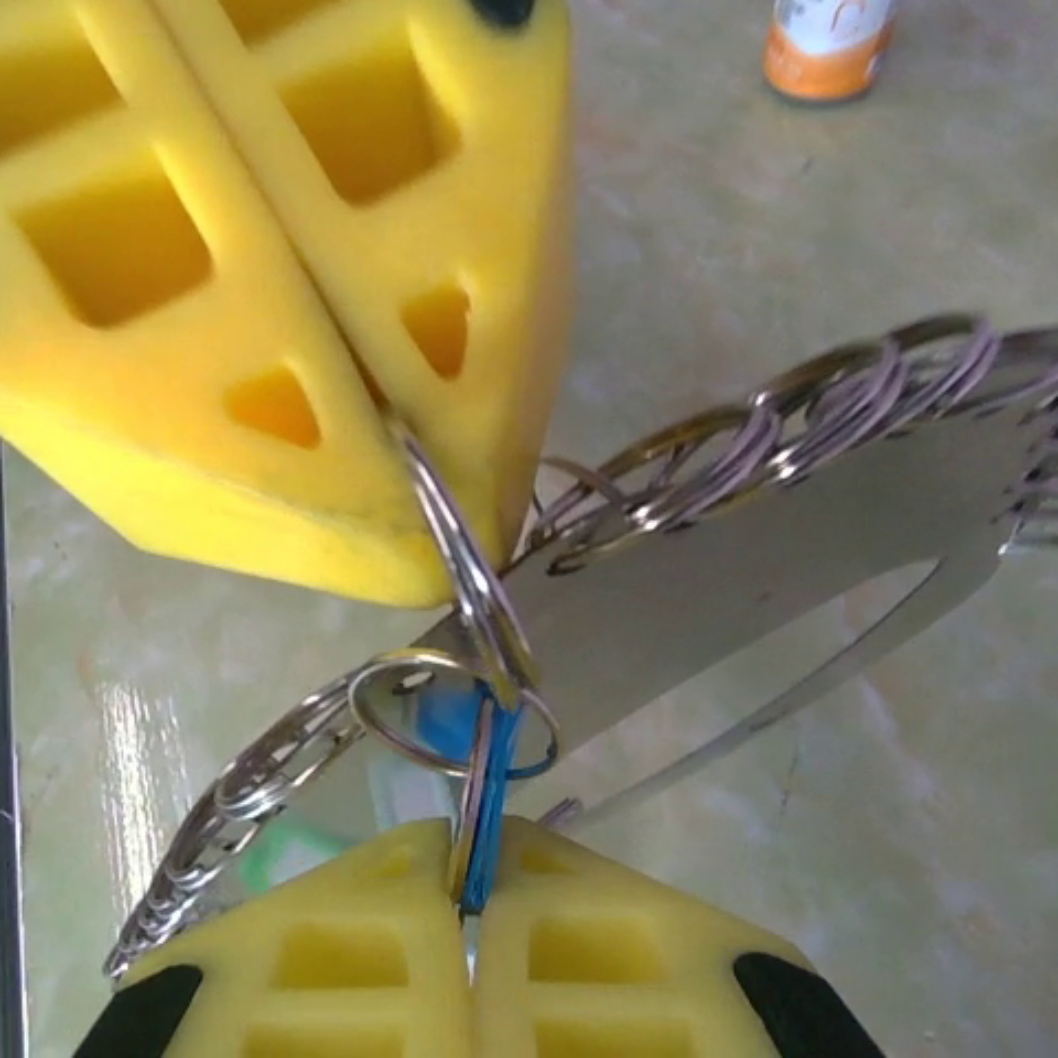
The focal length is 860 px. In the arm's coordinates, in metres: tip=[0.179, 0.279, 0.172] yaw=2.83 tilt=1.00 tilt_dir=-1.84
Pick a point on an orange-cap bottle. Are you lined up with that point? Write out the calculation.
Orange-cap bottle: pixel (825, 49)
Spot straight below the gripper: (506, 988)
Gap right in the image ≈ 0.156 m
Gap up in the image ≈ 0.350 m
Image right, in the arm's axes = (cos(yaw), sin(yaw)) = (cos(2.83), sin(2.83)) = (-0.952, 0.307)
Image up, in the arm's axes = (-sin(yaw), cos(yaw)) = (-0.307, -0.952)
Move = gap right · image right + gap up · image up = 0.156 · (-0.952, 0.307) + 0.350 · (-0.307, -0.952) = (-0.256, -0.285) m
Target = tip + move = (0.179, 0.279) + (-0.256, -0.285) = (-0.077, -0.006) m
Distance to move = √((-0.256)² + (-0.285)²) = 0.383 m
Lined up (within 0.02 m)? 0.383 ≥ 0.02, so no
